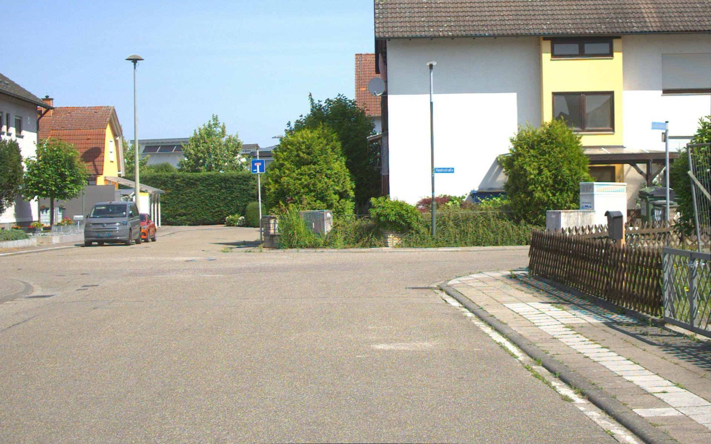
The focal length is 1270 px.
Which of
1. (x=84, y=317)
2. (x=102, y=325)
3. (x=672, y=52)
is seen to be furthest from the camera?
(x=672, y=52)

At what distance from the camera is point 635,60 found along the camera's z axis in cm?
4202

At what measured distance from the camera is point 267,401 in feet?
29.9

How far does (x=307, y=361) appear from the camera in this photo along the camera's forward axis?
11336 mm

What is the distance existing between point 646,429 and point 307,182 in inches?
1378

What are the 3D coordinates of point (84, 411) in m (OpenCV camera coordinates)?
(-1.83, 1.31, 8.66)

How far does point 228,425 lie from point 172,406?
34.3 inches

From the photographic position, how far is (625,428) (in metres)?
8.33

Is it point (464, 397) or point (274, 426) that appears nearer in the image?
point (274, 426)

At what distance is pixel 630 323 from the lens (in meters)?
14.2

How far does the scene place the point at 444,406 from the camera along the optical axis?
8.97 metres

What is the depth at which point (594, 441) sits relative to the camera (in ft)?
25.4

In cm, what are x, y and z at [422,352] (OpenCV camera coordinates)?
(66, 128, 1207)

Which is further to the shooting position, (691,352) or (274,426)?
(691,352)

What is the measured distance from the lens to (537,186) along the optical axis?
35.7 meters

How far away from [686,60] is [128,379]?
35.5m

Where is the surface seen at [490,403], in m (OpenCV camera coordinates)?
(1.00, 1.34, 9.20)

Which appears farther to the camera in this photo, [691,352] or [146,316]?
[146,316]

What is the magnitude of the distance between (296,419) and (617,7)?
36697mm

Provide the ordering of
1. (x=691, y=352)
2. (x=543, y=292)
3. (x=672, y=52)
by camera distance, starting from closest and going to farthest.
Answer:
(x=691, y=352) → (x=543, y=292) → (x=672, y=52)

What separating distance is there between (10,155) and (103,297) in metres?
27.3

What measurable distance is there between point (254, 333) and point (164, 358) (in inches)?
85.1

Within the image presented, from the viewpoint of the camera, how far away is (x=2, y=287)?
832 inches
